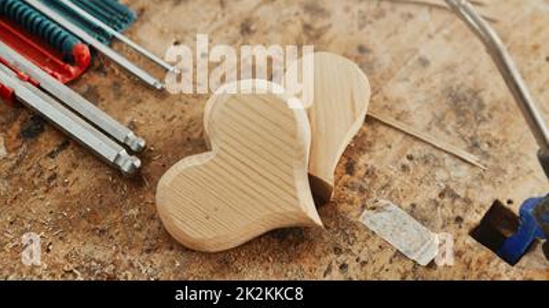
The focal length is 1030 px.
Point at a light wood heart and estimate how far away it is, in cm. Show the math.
Pixel: (241, 172)
Edges: (190, 246), (289, 96)
Size in pixels = sqrt((289 - 190)**2 + (246 - 96)**2) = 180 px
Physical size ~ 9.5 cm
Depth = focal length * physical size / size in pixels = 1030 * 9.5 / 180 = 54.4 cm
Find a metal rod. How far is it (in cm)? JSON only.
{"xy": [77, 29], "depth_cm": 61.9}
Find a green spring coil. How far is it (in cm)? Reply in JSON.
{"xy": [35, 24], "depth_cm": 61.4}
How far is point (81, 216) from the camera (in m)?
0.56
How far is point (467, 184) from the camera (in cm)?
58.2
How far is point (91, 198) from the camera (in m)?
0.57
